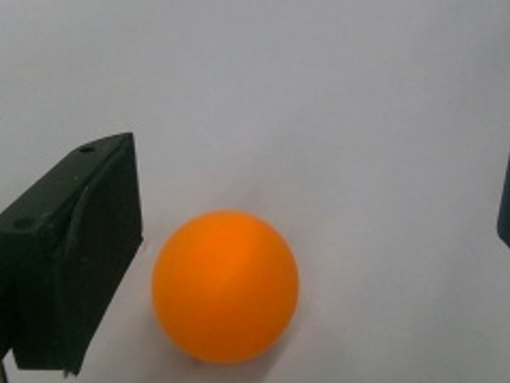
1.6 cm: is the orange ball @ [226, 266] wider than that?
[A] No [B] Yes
B
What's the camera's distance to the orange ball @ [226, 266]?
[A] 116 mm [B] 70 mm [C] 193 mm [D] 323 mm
A
